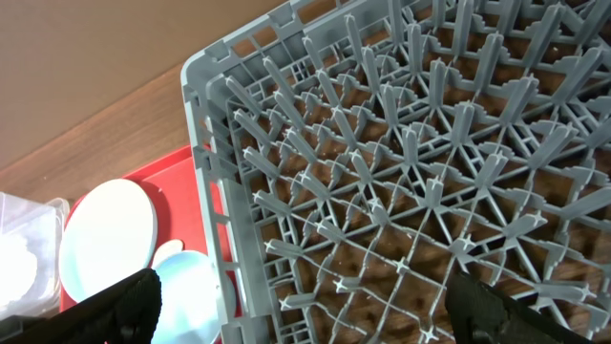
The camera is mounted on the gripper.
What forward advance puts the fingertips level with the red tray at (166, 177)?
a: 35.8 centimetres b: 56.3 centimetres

a: 35.8 centimetres

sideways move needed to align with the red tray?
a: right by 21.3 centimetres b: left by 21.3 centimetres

b: left by 21.3 centimetres

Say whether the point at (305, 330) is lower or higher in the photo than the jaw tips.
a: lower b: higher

a: lower

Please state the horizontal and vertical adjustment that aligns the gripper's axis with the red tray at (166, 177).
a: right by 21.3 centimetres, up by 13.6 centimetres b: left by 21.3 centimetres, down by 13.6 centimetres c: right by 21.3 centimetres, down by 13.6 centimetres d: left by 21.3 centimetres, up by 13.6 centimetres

b: left by 21.3 centimetres, down by 13.6 centimetres

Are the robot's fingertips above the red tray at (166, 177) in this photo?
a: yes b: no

b: no

